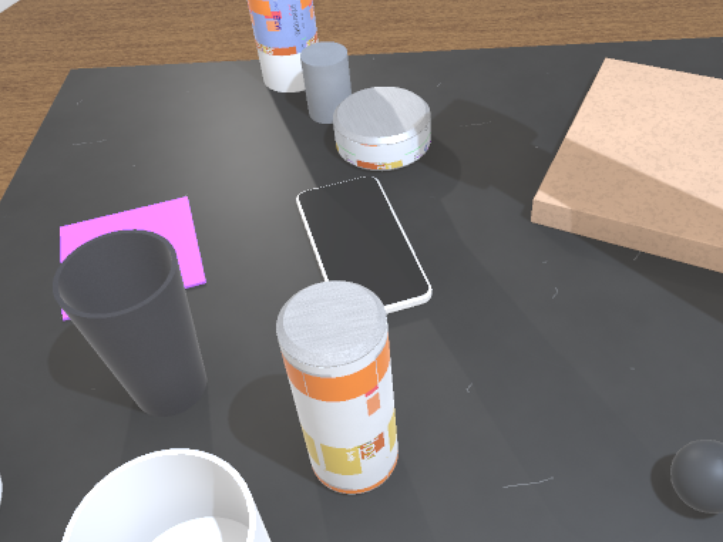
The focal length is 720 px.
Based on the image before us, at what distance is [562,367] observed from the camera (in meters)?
0.471

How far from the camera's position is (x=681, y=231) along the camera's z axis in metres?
0.515

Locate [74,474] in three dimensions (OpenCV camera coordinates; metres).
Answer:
(-0.176, 0.125, 0.448)

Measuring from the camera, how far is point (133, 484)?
14.60 inches

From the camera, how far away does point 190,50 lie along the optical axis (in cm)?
265.0

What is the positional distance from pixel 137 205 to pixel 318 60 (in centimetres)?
20.2

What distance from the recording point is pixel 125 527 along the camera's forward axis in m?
0.384

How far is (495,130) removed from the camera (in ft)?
2.156

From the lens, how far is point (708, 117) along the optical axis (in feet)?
1.989

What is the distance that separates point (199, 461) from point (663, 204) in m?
0.383

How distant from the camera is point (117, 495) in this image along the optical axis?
0.367 meters

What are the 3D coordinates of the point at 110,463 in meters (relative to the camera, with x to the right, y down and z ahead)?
(-0.155, 0.119, 0.451)

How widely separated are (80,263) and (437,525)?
25.4cm

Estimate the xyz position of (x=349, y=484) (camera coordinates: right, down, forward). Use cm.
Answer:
(-0.7, 12.2, 40.9)

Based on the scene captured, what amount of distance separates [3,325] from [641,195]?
485mm

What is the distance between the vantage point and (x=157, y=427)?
466 mm

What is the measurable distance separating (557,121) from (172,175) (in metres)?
0.349

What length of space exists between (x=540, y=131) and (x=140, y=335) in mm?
410
